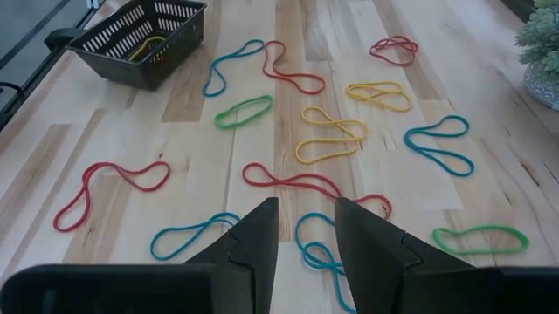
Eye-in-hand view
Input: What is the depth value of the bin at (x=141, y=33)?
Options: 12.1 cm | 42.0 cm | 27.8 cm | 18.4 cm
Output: 42.0 cm
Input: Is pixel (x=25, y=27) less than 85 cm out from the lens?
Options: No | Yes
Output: No
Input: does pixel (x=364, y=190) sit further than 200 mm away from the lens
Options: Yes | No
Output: Yes
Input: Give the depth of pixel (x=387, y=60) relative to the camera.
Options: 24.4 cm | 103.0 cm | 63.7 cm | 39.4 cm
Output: 39.4 cm
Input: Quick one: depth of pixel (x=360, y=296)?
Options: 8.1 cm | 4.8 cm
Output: 8.1 cm
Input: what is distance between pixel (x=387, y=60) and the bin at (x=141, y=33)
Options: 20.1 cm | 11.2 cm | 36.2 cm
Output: 36.2 cm
